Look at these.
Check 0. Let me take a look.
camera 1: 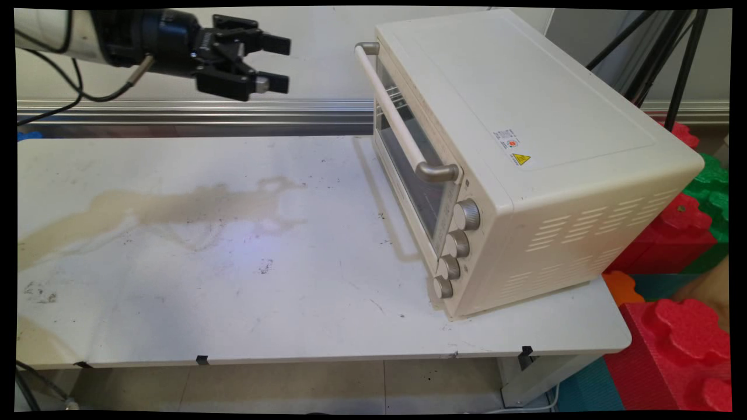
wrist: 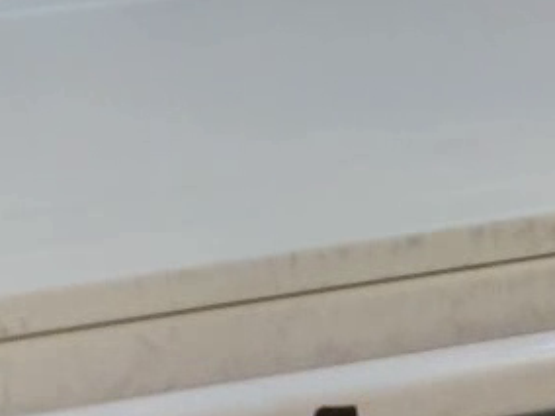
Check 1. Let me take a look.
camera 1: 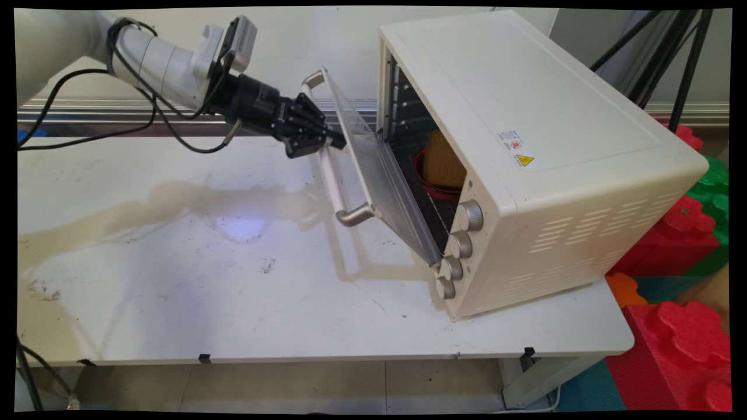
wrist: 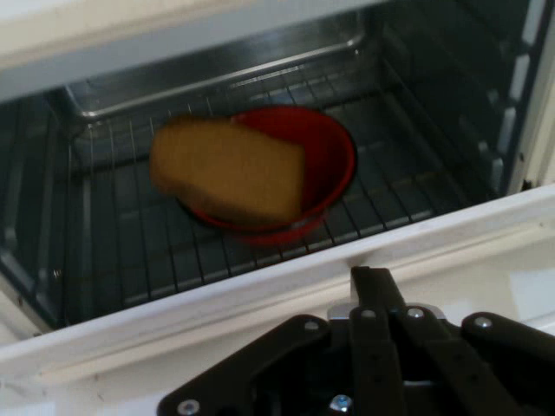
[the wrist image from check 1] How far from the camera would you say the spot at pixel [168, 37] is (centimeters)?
Approximately 23.9 cm
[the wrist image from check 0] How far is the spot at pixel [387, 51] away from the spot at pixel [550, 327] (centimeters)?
Approximately 17.4 cm
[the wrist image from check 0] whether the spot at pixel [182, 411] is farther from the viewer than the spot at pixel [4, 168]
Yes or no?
No
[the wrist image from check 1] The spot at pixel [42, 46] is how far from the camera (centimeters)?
Approximately 23.0 cm
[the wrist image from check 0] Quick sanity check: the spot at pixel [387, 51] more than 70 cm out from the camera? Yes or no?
No
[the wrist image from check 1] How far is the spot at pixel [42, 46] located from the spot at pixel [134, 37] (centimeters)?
Approximately 3.9 cm
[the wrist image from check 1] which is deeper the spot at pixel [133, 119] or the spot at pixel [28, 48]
The spot at pixel [133, 119]
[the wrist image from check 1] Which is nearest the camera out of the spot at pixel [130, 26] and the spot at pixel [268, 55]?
The spot at pixel [130, 26]
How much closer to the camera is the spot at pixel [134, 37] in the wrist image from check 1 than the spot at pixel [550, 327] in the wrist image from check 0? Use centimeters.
16.4 cm
